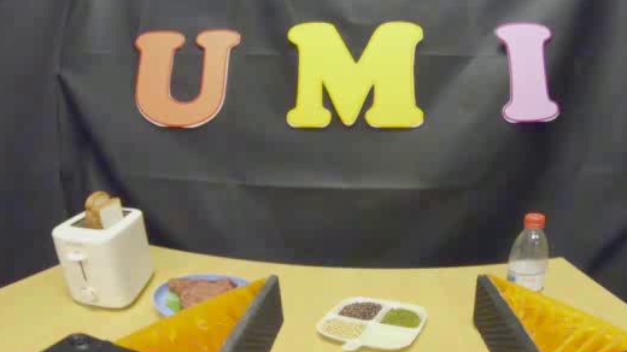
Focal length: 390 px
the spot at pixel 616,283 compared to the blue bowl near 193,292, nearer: blue bowl near 193,292
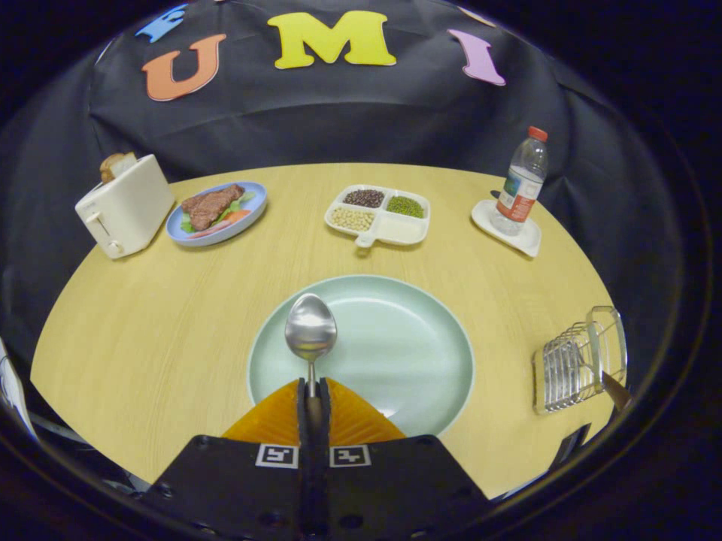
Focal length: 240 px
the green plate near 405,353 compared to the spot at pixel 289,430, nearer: spot at pixel 289,430
